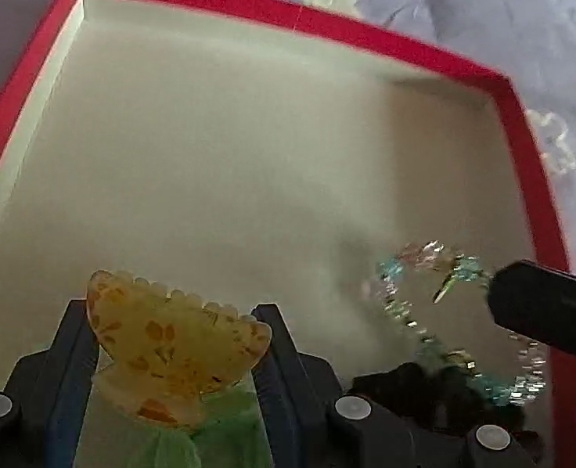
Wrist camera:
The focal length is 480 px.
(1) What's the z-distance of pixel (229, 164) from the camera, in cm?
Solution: 17.3 centimeters
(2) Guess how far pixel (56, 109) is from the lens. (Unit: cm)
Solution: 15.9 centimeters
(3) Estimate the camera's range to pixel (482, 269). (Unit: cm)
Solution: 18.6 centimeters
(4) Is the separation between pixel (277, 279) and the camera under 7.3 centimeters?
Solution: nope
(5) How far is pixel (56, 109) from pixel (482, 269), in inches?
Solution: 7.0 inches
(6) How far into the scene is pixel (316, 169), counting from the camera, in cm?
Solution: 18.5 centimeters
